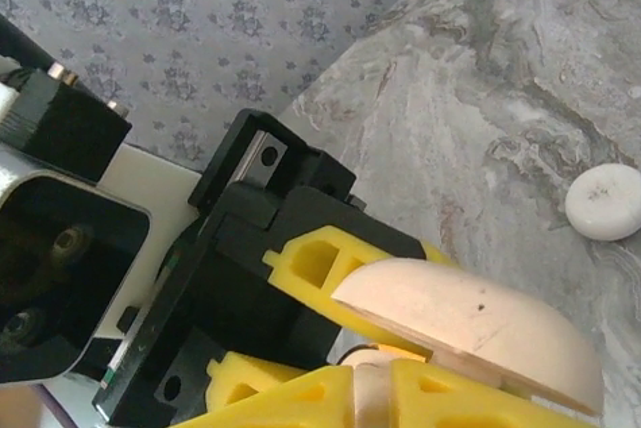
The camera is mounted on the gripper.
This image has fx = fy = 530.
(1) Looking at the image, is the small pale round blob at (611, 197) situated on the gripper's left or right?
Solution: right
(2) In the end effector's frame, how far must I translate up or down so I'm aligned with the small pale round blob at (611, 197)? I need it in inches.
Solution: down: 2.5
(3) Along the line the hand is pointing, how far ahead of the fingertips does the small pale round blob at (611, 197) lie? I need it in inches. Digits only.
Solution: 8.1
